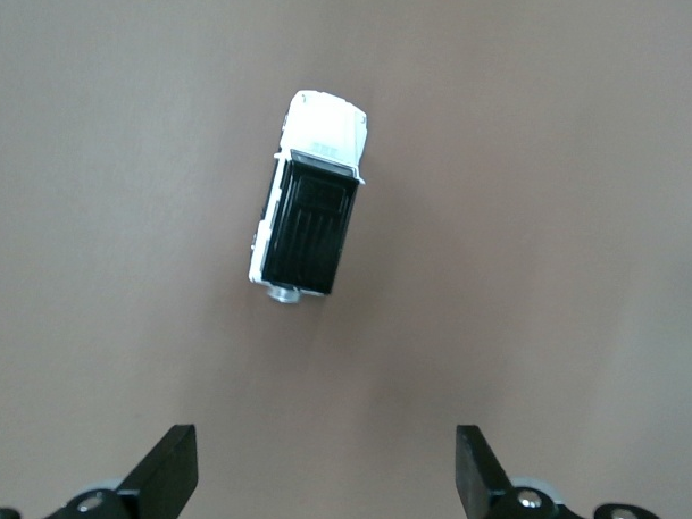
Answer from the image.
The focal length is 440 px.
Next: the surface at (x=119, y=23) or the surface at (x=538, y=10), which is closer to the camera?
=> surface at (x=119, y=23)
Need depth of the surface at (x=297, y=423) from the camera. Give it in centimeters. Round it.
=> 31
Is the camera closer to the surface at (x=594, y=161) than to the surface at (x=296, y=39)? Yes or no?
=> no
Range to the surface at (x=286, y=126)? Give it in centimeters. Round it.
=> 29
